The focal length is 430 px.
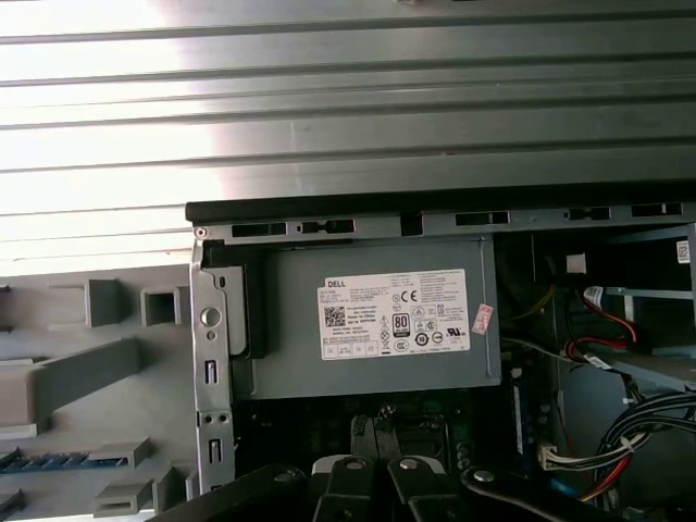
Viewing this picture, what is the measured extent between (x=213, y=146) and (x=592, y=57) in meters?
0.35

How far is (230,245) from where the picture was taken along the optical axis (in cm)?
21.3

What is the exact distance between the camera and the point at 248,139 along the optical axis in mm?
383

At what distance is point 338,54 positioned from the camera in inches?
15.21

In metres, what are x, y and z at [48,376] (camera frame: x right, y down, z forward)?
(-0.172, 0.063, 0.246)

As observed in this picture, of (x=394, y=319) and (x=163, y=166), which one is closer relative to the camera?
(x=394, y=319)

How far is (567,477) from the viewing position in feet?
1.11

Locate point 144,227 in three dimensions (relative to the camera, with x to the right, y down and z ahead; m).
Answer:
(-0.179, -0.034, 0.379)

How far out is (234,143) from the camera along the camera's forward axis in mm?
383

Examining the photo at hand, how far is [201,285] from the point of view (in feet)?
0.68

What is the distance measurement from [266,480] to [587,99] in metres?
0.43

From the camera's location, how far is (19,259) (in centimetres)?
37.7

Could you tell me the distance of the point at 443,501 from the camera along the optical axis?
8.9cm

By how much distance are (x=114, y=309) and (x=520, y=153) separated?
0.38 meters

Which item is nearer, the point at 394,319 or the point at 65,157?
the point at 394,319

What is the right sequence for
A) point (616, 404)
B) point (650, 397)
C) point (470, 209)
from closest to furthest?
point (470, 209), point (650, 397), point (616, 404)

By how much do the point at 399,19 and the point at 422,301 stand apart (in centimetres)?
29.3

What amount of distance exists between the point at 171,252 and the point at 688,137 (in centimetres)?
48.0

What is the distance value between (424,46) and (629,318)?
0.30 metres

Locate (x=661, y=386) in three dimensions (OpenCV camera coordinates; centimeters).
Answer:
(23.2, 8.8, 31.3)

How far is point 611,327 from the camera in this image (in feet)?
1.11

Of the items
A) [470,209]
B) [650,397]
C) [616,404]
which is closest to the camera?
[470,209]
